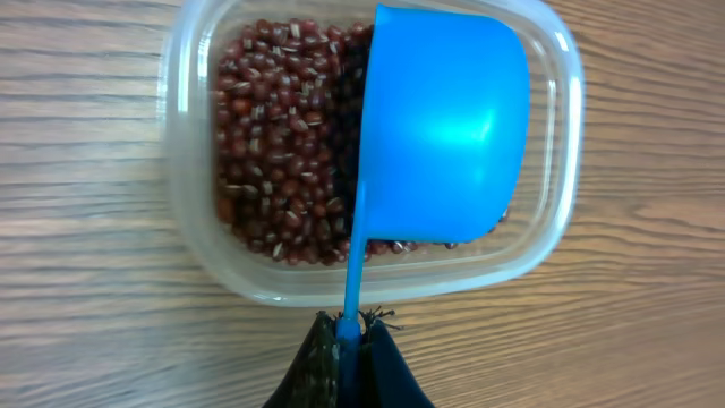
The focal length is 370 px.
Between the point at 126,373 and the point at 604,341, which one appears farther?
the point at 604,341

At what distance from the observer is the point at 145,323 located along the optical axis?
172 millimetres

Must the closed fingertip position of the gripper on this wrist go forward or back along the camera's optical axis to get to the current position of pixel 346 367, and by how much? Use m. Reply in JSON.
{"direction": "back", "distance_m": 0.024}

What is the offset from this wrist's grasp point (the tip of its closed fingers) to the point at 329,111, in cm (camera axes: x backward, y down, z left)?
(-5.9, -7.3, 1.2)

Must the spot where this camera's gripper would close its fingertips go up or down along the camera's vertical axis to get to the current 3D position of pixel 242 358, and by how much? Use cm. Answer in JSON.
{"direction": "down", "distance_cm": 4.7}

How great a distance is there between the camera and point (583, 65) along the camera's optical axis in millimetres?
254

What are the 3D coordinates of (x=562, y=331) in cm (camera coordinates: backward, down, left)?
(-27.9, 9.9, -15.6)

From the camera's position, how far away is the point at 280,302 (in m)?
0.19

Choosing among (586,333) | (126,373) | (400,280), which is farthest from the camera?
(586,333)

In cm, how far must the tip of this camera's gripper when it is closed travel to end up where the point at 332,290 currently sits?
11.0

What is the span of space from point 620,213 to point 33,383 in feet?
1.24

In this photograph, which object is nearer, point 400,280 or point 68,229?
point 68,229

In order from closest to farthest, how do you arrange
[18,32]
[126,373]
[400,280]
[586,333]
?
1. [18,32]
2. [126,373]
3. [400,280]
4. [586,333]

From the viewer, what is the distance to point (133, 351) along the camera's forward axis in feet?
0.56

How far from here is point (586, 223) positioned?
274 millimetres

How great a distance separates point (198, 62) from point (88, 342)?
0.446 feet

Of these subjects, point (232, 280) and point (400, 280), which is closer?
point (232, 280)

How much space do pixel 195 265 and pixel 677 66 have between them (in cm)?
38.0

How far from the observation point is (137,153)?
0.16 metres

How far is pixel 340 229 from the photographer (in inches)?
6.19

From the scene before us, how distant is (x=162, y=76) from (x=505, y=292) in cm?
24.0

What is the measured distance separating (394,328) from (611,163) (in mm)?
207

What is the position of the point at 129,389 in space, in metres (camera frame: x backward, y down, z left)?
(-0.173, 0.089, 0.109)

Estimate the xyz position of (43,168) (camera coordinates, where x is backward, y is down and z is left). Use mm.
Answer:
(-150, -14, 130)

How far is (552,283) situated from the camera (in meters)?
0.27

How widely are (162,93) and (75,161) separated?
0.05 metres

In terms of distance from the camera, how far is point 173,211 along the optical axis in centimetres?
17.0
